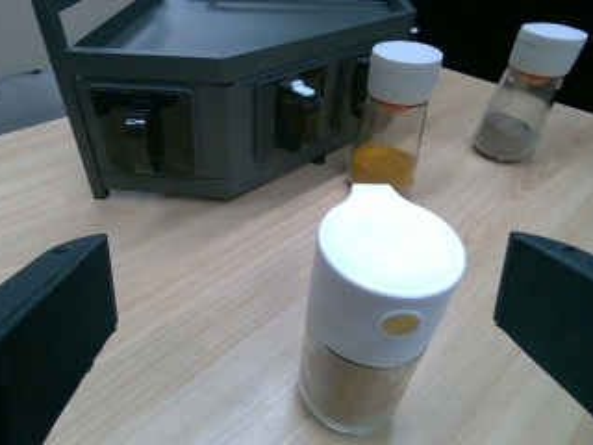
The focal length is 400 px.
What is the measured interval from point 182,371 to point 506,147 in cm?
42.8

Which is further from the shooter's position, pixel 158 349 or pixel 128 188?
pixel 128 188

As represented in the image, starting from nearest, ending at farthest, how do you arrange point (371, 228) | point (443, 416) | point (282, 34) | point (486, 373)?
point (371, 228) < point (443, 416) < point (486, 373) < point (282, 34)

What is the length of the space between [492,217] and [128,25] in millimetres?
420

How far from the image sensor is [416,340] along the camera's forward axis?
0.181 m

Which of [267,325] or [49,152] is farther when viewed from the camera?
[49,152]

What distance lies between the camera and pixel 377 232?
0.595ft

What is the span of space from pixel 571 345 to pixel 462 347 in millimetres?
223

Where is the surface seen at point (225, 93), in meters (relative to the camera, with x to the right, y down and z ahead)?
(-0.059, -0.105, 0.323)

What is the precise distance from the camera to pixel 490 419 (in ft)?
0.820

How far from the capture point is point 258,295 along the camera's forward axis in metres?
0.307

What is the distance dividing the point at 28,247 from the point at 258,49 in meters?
0.256

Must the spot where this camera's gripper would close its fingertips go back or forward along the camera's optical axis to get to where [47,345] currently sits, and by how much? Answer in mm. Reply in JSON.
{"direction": "back", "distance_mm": 48}

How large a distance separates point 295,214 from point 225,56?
155 mm

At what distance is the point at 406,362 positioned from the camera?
19.2cm

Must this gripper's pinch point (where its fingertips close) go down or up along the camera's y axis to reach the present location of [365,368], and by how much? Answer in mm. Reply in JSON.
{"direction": "down", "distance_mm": 61}

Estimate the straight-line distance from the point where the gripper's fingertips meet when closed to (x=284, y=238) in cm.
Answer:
24.7

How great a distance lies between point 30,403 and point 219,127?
0.304 metres

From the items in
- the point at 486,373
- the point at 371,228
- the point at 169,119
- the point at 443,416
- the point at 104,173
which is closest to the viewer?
the point at 371,228

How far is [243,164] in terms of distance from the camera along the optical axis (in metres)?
0.379

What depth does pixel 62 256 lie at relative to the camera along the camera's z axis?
0.250 ft

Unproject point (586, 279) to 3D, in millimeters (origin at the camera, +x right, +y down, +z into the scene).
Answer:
(53, 10, 79)

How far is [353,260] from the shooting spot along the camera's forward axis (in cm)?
16.8

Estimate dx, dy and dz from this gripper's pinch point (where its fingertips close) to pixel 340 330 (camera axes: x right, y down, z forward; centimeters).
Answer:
(1.9, 4.2, 6.8)

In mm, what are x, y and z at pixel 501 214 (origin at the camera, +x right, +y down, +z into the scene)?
(201, -8, 414)

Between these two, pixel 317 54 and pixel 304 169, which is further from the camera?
pixel 304 169

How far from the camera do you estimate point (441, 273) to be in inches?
6.64
